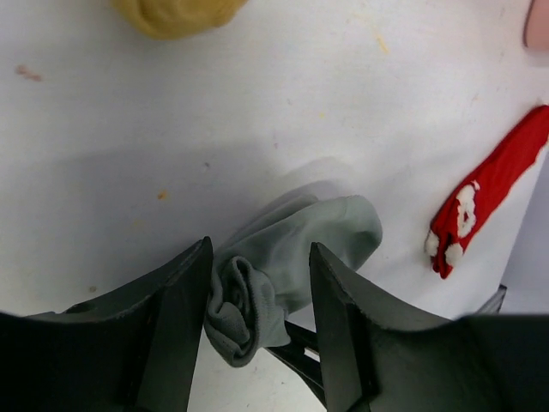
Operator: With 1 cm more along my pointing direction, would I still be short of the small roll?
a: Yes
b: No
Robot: a: Yes
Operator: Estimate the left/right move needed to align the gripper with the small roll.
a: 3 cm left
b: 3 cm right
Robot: a: 3 cm left
